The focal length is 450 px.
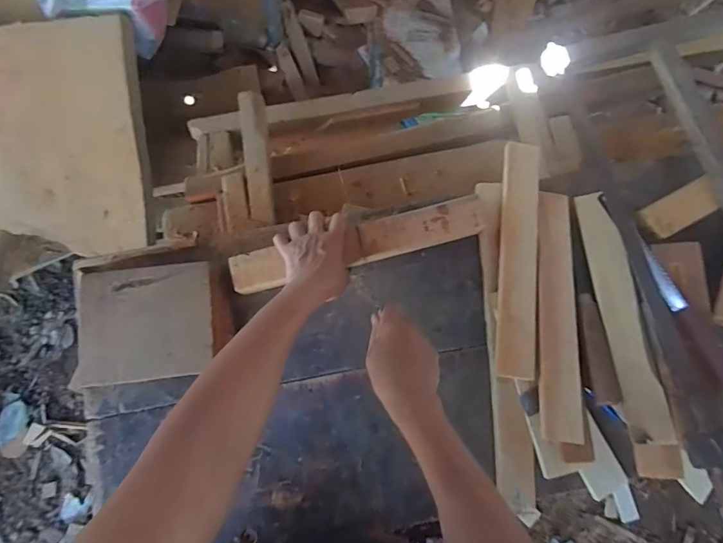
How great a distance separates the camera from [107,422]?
2.028 ft

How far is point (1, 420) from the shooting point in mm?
1328

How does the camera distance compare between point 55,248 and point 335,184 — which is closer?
point 335,184

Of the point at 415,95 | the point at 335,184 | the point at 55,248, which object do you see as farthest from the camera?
the point at 55,248

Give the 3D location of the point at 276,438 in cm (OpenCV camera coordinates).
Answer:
(-11.3, 22.2, 61.2)

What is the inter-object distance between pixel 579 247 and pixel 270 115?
56.1 centimetres

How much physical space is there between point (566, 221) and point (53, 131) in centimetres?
116.3

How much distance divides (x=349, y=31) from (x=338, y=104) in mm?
833

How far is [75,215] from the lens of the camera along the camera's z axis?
3.509 ft

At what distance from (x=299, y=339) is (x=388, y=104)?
471 mm

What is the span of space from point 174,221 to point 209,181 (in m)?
0.090

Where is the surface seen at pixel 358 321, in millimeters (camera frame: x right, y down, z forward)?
(-5, 68, 635)

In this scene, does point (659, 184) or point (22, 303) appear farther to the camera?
point (22, 303)

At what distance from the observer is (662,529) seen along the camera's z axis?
1276mm

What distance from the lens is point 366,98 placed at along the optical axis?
82.6 cm

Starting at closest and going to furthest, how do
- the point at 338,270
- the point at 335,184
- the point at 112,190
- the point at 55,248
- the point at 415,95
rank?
the point at 338,270 < the point at 335,184 < the point at 415,95 < the point at 112,190 < the point at 55,248

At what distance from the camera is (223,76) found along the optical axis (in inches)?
54.82

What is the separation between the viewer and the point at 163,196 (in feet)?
4.101

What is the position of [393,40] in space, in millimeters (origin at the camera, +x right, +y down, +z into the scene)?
(106, -765, 1470)

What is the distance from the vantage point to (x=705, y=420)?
526 millimetres

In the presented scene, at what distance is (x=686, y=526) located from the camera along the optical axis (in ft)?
4.179

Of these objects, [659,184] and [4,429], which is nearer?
[659,184]

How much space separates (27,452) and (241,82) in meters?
1.259
